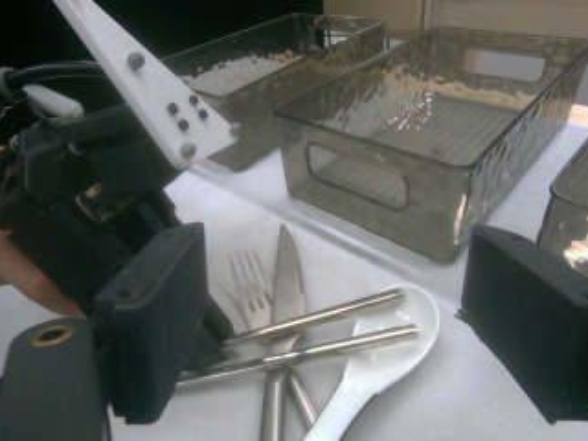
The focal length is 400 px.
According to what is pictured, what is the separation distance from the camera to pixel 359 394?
0.606ft

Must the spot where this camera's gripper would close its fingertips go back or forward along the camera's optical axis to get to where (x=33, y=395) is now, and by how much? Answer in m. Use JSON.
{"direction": "back", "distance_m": 0.062}

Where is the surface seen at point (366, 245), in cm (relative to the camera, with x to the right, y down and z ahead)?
(5.2, 1.8, 28.6)

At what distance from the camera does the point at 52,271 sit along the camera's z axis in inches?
6.37

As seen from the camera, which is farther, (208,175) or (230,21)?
(230,21)

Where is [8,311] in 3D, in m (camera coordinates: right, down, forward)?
(-0.194, 0.062, 0.272)

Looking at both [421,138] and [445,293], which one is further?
[421,138]

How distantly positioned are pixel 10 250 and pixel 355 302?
17.0 cm

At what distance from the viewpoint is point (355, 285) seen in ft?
0.845

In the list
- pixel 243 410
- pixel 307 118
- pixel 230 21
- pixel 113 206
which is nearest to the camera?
pixel 113 206

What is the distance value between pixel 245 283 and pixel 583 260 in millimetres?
192

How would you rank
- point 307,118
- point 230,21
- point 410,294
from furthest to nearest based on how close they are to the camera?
point 230,21 → point 307,118 → point 410,294

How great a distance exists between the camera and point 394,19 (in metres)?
1.583

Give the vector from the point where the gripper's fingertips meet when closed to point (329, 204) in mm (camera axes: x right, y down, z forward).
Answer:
(18, -19, 196)

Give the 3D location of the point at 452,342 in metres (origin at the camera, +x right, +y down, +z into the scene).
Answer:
(0.088, 0.067, 0.218)

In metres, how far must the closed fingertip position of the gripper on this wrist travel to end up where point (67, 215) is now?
0.111

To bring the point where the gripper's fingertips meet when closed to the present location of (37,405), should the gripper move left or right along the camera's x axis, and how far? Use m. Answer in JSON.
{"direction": "left", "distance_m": 0.042}

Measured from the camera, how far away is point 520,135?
26.8 cm

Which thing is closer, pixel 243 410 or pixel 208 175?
pixel 243 410

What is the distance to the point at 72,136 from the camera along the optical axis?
15.4 cm

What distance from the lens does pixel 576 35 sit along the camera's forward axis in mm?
1148

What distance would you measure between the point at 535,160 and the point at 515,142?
0.102m

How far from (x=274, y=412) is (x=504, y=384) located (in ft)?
0.375

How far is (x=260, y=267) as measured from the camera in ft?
0.919

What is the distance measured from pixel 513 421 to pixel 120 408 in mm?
184

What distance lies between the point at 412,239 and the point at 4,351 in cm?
26.7

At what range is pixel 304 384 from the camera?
0.685 ft
